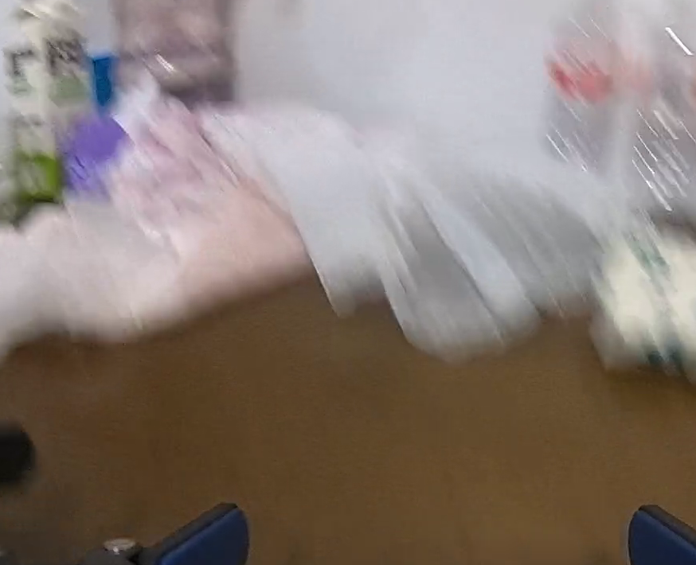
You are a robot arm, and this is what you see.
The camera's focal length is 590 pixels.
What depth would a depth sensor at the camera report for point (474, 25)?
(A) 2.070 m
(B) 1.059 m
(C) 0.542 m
(C) 0.542 m
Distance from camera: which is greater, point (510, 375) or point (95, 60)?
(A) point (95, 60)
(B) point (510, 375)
(A) point (95, 60)
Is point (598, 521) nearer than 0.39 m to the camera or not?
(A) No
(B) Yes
(B) Yes
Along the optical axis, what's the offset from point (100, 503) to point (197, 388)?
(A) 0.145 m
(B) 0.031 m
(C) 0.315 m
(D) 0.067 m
(D) 0.067 m
